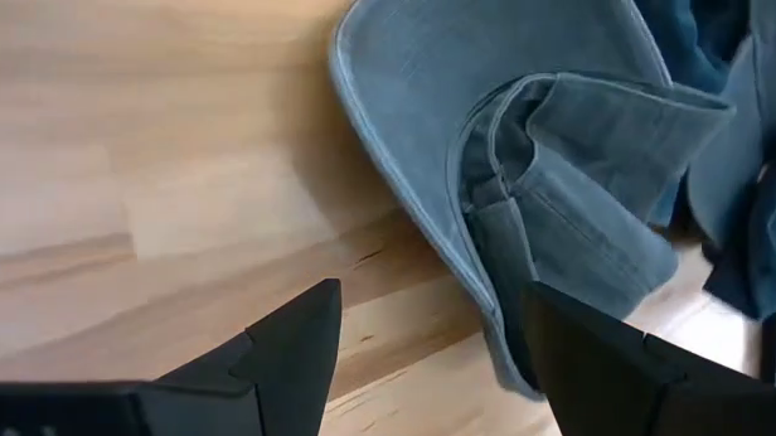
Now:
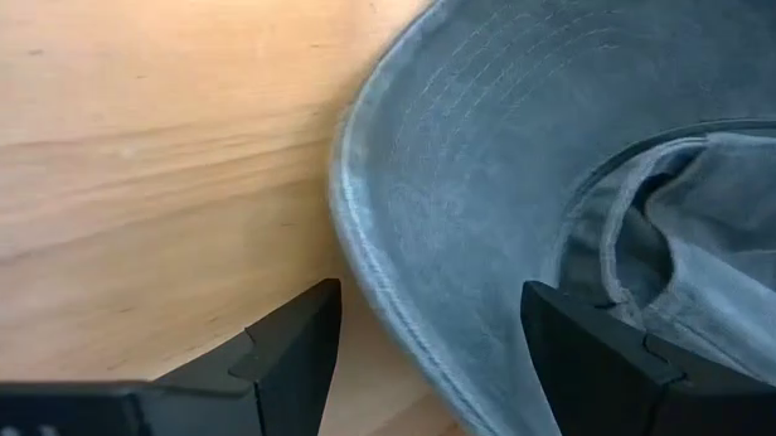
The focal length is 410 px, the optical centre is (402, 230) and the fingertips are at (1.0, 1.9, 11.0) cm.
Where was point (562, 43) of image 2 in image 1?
[470, 4]
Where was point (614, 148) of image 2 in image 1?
[504, 78]
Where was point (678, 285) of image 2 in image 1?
[533, 167]
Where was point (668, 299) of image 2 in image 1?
[527, 175]
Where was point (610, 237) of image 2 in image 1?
[492, 129]
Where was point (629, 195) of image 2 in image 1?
[504, 104]
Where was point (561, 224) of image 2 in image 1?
[467, 123]
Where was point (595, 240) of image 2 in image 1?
[485, 132]
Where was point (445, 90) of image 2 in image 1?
[399, 21]
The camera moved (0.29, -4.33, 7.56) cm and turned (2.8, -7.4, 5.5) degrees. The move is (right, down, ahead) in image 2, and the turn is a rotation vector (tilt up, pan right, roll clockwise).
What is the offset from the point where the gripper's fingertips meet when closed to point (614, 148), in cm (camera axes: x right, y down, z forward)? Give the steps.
Same point in image 1: (504, 78)
Lens distortion: small
With the camera's turn undone = (504, 78) rotated by (-2.8, 7.4, -5.5) degrees = (545, 83)
Disparity in x = 545 - 614 = -69 px
Pixels from centre = 545 - 402 = 143 px
Depth = (focal length × move right - pixels from centre × move ahead) / disparity = (410 × 0.29 - 143 × 7.56) / (-69) = (118.9 - 1081.08) / (-69) = -962.18 / (-69) = 13.9 cm
Right of the camera = (x - centre x) × depth / focal length = (614 - 402) × 13.9 / 410 = 7.2 cm
Down from the camera = (y - centre y) × depth / focal length = (148 - 230) × 13.9 / 410 = -2.8 cm
From the fingertips = (right, down, depth) - fingertips = (7.2, -2.8, 13.9) - (1.0, 1.9, 11.0) = (6.2, -4.7, 2.9) cm
Between the fingers? no
